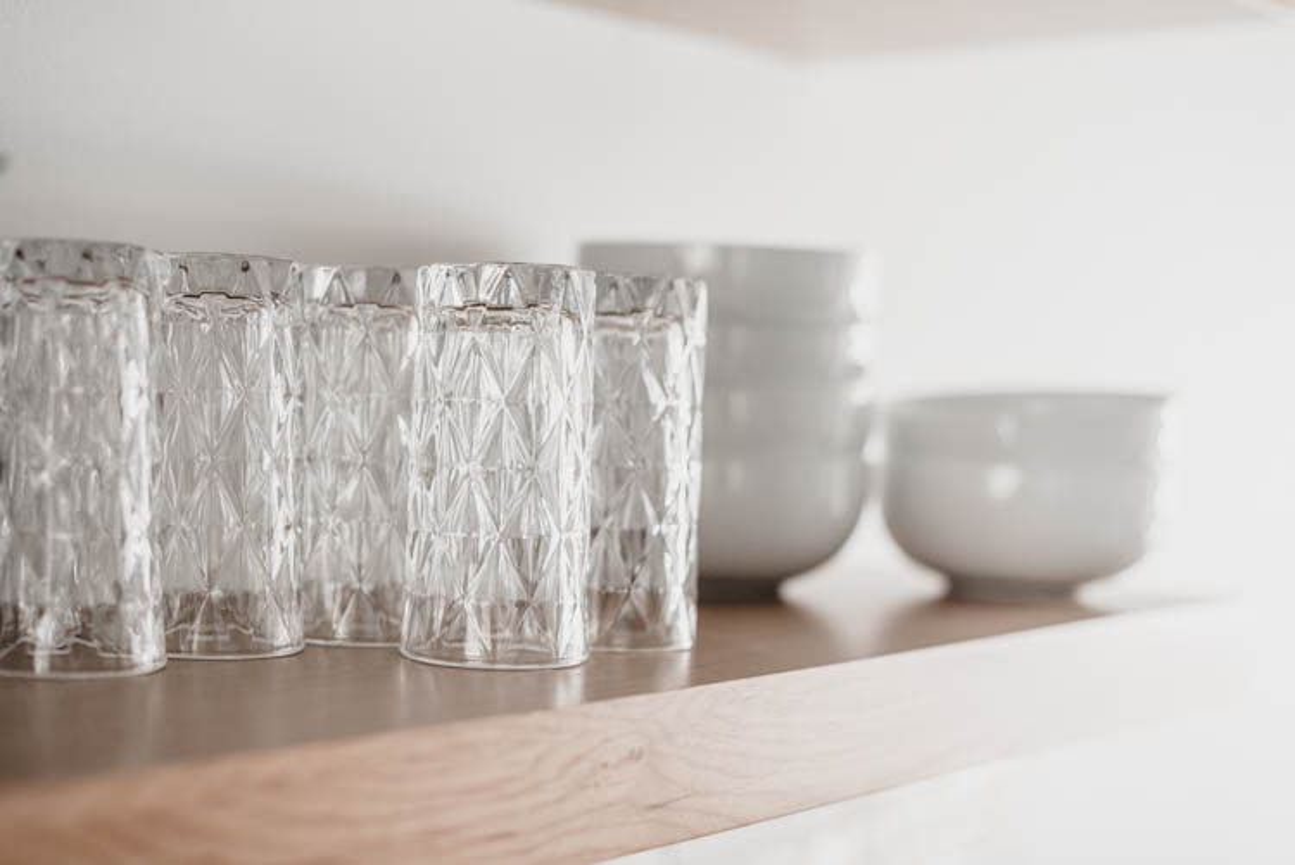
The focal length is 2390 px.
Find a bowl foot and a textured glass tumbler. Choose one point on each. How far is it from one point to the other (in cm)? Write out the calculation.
Bowl foot: pixel (1009, 591), depth ≈ 111.7 cm
Textured glass tumbler: pixel (501, 468), depth ≈ 88.6 cm
Difference across the image ≈ 23.1 cm
Depth difference = 111.7 − 88.6 = 23.1 cm
Total distance = √(difference across the image² + depth difference²) = √(23.1² + 23.1²) = 32.7 cm
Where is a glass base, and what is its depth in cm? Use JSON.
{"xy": [496, 663], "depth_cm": 87.3}
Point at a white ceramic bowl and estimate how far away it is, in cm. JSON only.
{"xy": [1024, 487], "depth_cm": 110.4}
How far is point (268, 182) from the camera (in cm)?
103.4
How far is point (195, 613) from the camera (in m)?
0.878
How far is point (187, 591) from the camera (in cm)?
88.1
